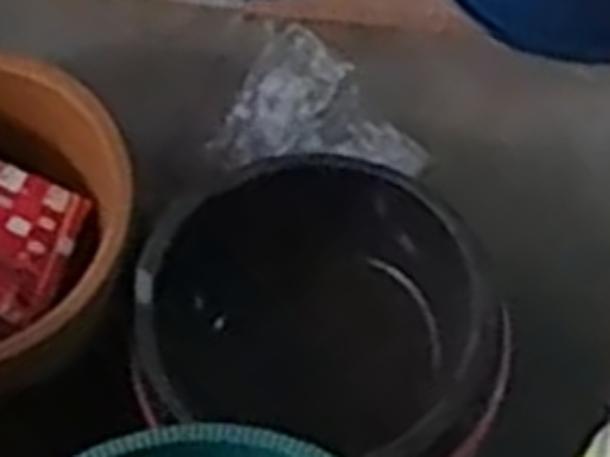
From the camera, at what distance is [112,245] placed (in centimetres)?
136.7

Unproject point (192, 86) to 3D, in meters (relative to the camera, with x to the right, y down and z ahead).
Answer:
(-0.120, -0.151, 1.605)

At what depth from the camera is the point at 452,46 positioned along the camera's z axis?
163.8cm

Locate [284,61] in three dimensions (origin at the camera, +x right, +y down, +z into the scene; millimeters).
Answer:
(-22, -180, 1619)

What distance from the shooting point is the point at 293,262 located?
1.362 m

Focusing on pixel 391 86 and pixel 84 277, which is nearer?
pixel 84 277

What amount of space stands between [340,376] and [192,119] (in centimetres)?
33.8

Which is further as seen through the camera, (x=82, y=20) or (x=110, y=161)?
(x=82, y=20)

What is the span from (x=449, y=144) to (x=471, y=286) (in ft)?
1.101

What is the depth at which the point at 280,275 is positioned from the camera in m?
1.367

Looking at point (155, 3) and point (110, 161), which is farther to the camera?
point (155, 3)

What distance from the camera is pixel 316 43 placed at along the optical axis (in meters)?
1.628

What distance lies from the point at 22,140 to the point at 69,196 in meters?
0.069

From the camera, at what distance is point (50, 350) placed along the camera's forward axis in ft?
4.482

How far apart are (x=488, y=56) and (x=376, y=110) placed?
0.439 ft

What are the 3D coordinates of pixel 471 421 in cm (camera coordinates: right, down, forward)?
(14.5, 16.9, 133.0)

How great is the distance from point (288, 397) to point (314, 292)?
0.376 ft

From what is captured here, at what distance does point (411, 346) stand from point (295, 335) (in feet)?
0.357

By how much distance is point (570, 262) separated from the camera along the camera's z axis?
64.27 inches

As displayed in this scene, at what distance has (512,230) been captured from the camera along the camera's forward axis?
1.626 meters

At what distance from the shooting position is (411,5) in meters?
1.644
